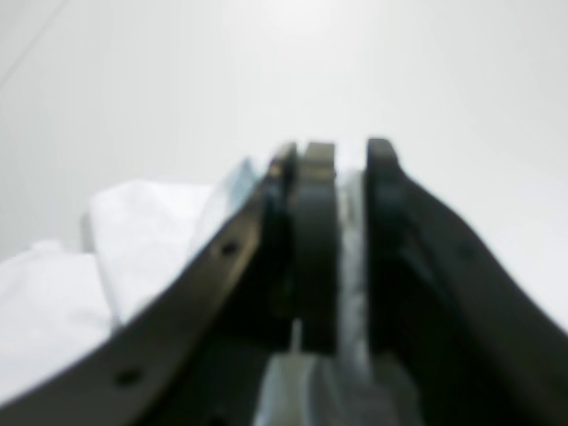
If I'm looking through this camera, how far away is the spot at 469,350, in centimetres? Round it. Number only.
6
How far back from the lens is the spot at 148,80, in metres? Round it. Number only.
0.35
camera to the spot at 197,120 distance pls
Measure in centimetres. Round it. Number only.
33
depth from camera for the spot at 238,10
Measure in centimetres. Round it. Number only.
38
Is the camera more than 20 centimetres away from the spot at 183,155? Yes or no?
yes
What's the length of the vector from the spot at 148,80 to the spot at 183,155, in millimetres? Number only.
67
